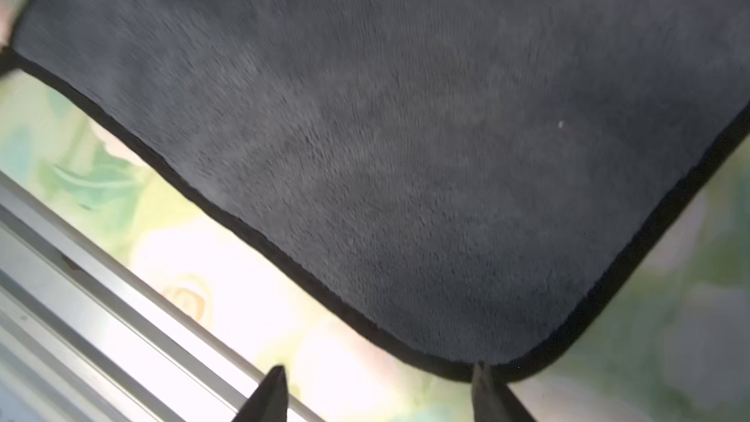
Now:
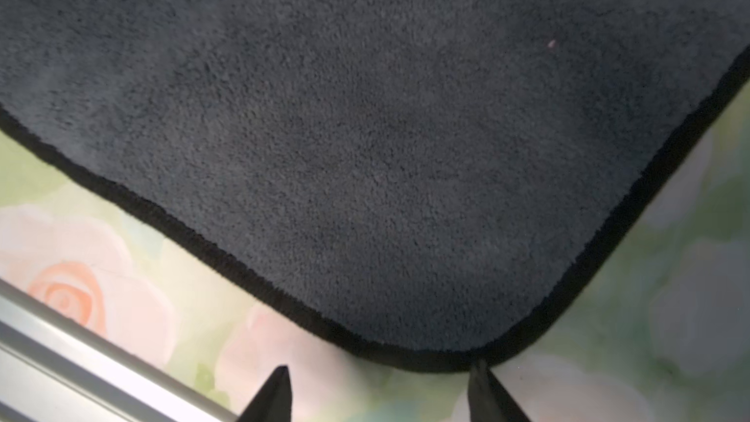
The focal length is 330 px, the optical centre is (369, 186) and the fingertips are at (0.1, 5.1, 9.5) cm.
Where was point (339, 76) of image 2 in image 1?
[398, 145]
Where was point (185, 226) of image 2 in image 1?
[280, 250]
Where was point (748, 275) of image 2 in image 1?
out of view
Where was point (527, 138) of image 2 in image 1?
[543, 194]
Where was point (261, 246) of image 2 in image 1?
[334, 268]
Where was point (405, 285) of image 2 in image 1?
[444, 306]
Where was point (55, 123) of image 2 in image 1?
[200, 173]
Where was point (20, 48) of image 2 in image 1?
[181, 122]
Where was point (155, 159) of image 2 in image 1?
[264, 200]
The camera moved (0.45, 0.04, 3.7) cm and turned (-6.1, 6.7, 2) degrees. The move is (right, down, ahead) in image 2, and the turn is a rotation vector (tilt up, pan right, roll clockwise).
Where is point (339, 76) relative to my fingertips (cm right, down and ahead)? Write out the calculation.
Match in image 1: (398, 145)
Lens distortion: small, but non-square pixels can throw off triangulation
Depth ~ 10.7 cm
Right of the camera ~ -1.0 cm
Down from the camera ~ -3.3 cm
From the fingertips = (right, down, depth) - fingertips = (-1.0, -3.3, 10.7) - (0.1, 5.1, 9.5) = (-1.1, -8.4, 1.2) cm
Would the fingertips close on that exact spot? no
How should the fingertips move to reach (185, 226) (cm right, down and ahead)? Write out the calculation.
Match in image 1: (280, 250)
Lens distortion: small
Corrected for the turn = (280, 250) rotated by (6.1, -6.7, -2) degrees = (241, 220)
Shift in x = 241 - 185 = 56 px
Pixels from centre = 241 - 369 = -128 px
Depth = (focal length * move right - pixels from centre * move ahead) / shift = (330 * 0.45 - (-128) * 3.7) / 56 = (148.5 - (-473.6)) / 56 = 622.1 / 56 = 11.1 cm
Right of the camera = (x - centre x) * depth / focal length = (185 - 369) * 11.1 / 330 = -6.2 cm
Down from the camera = (y - centre y) * depth / focal length = (226 - 186) * 11.1 / 330 = 1.3 cm
From the fingertips = (right, down, depth) - fingertips = (-6.2, 1.3, 11.1) - (0.1, 5.1, 9.5) = (-6.3, -3.8, 1.6) cm
Would the fingertips close on that exact spot? no
